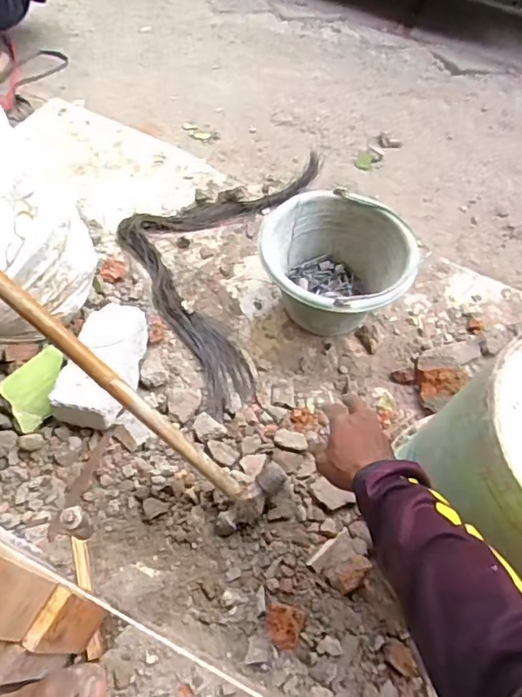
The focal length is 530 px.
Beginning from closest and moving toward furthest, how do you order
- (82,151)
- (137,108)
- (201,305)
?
(201,305) < (82,151) < (137,108)

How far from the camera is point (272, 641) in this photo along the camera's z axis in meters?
0.711

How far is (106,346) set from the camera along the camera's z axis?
855 millimetres

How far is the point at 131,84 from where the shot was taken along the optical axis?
1.663 meters

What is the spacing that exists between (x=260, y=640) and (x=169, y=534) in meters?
0.190

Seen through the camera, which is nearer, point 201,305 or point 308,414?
point 308,414

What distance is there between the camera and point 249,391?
0.913 metres

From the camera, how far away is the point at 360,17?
204.7cm

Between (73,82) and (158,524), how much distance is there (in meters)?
1.443

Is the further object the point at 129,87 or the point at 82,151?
the point at 129,87

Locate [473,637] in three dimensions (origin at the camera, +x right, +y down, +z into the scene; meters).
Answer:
(0.148, 0.201, 0.372)

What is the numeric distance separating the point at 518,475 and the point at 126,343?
619 millimetres

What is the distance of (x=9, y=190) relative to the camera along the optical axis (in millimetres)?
695

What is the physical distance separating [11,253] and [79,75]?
1222mm

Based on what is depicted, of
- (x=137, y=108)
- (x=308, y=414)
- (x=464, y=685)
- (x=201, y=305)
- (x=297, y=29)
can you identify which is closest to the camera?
(x=464, y=685)

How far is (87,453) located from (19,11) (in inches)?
54.87

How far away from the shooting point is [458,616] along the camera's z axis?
0.392m

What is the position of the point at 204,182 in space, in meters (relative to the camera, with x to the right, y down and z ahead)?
(-0.128, -0.375, 1.207)

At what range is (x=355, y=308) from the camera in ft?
2.691

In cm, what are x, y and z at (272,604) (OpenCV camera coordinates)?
(1.6, 34.9, 72.9)

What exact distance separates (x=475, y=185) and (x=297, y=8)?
1091mm

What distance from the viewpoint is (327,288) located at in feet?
3.281

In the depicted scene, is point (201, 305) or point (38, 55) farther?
point (38, 55)
